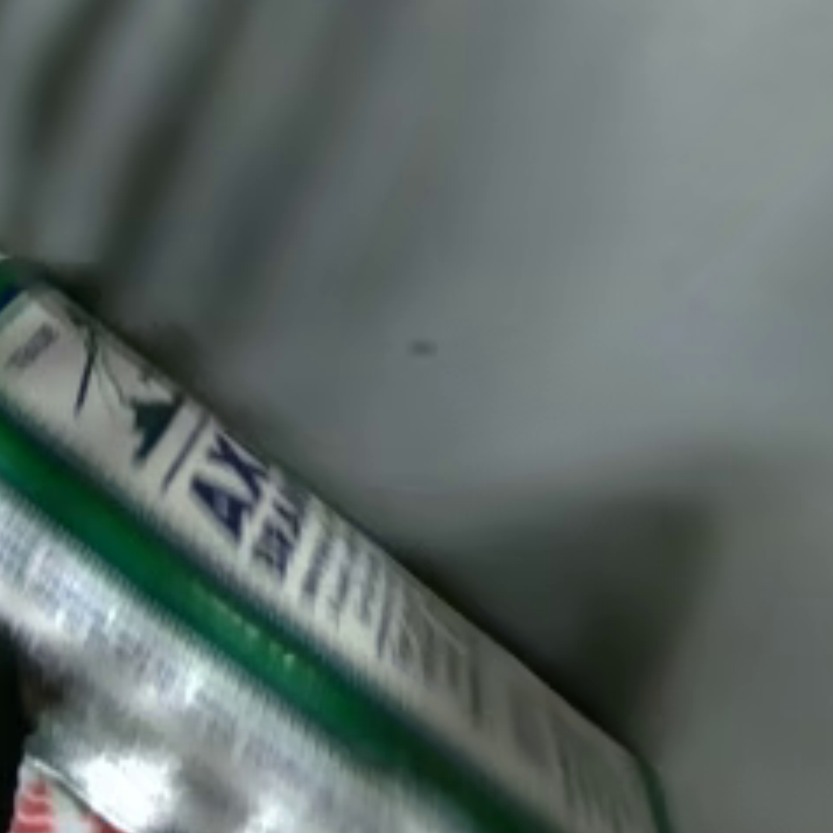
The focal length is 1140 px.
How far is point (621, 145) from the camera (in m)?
0.111
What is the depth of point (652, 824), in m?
0.120
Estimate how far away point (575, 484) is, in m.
0.122
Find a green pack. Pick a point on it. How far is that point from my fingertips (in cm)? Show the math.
Where the fingertips would meet: at (427, 681), depth ≈ 9.5 cm
Green pack: at (292, 726), depth ≈ 9.5 cm
Ahead = object depth − fingertip depth = 9.5 − 9.5 = 0.0 cm
Right of the fingertips ≈ -1.1 cm
Down from the fingertips ≈ 0.4 cm
Straight-line distance = √(ahead² + right² + down²) = √(0.0² + (-1.1)² + 0.4²) = 1.2 cm
